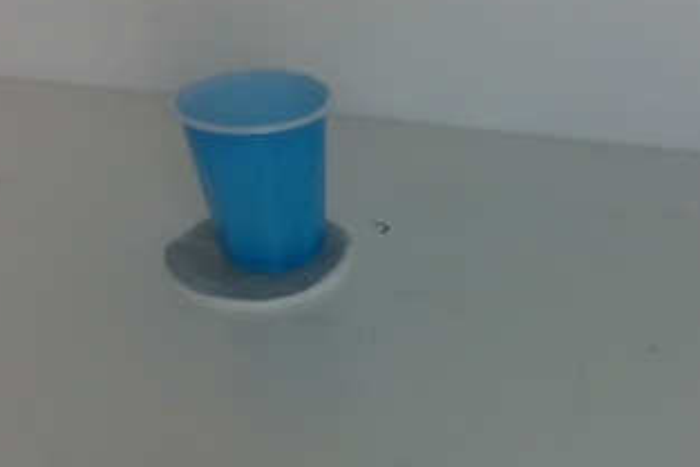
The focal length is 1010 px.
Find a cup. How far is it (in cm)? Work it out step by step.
Position in the image: (249, 115)
Endpoints: (197, 170), (325, 170)
Apparent size = 325 - 197 = 128 px
Real size ≈ 5.6 cm
Depth = focal length · real size / apparent size = 1010 · 5.6 / 128 = 44.2 cm
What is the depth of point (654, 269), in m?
0.51
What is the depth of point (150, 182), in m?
0.57
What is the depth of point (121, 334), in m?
0.45
